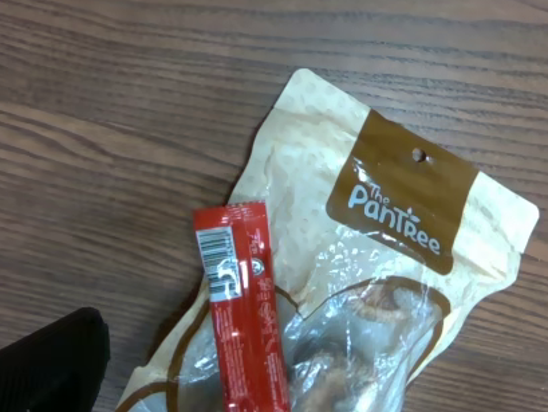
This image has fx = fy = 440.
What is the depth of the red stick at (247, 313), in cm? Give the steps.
True size ≈ 2.8 cm
Edge pixels: (212, 317), (275, 310)
Size in the image = √((275 − 212)² + (317 − 310)²) = 63 px
Distance = focal length × true size / size in the image = 440 × 2.8 / 63 = 19.6 cm
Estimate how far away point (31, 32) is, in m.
0.20
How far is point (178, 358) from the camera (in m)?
0.20
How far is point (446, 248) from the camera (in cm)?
21.5
